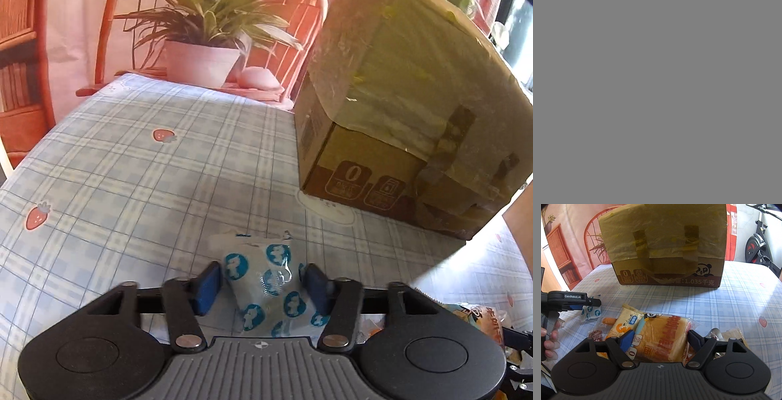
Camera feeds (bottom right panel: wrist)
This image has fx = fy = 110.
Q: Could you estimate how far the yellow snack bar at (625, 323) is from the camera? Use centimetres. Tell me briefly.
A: Depth: 17.9 cm.
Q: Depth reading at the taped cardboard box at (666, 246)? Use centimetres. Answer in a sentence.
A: That's 21.4 cm.
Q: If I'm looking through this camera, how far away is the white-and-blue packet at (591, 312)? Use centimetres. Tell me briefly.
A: 24.2 cm.
